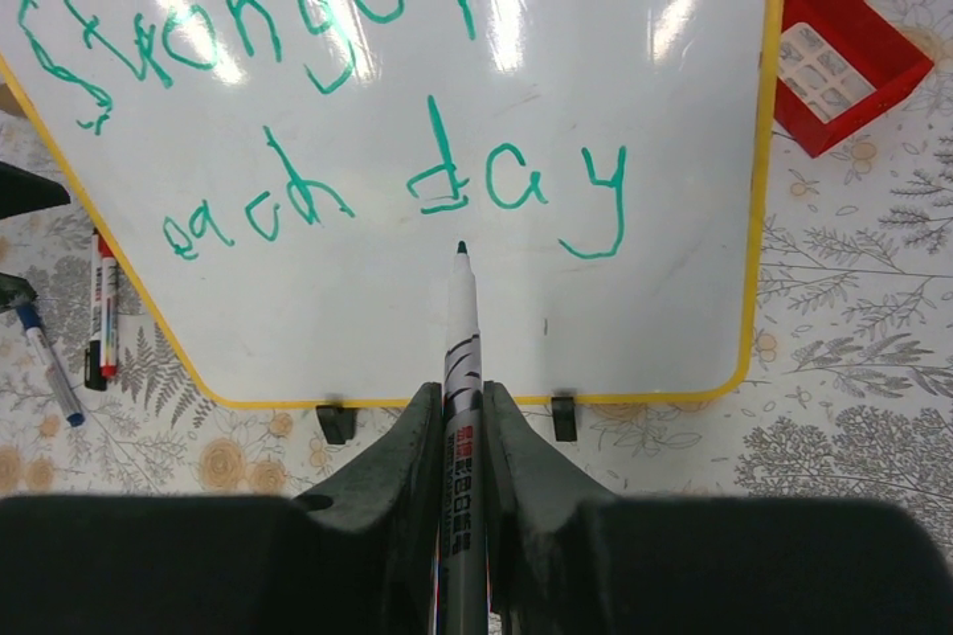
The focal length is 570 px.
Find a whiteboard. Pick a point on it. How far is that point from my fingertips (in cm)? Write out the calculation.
Where the fingertips would meet: at (463, 394), depth ≈ 14.9 cm
Whiteboard: at (306, 139), depth ≈ 27.3 cm
Forward = object depth - fingertip depth = 27.3 - 14.9 = 12.4 cm
Right of the fingertips ≈ -7.6 cm
Down from the fingertips ≈ -10.6 cm
Straight-line distance = sqrt(forward^2 + right^2 + down^2) = sqrt(12.4^2 + (-7.6)^2 + (-10.6)^2) = 18.0 cm
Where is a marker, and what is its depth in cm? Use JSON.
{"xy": [29, 334], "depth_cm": 48.5}
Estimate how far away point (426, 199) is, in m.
0.280
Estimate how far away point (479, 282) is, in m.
0.303
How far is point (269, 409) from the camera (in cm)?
39.6
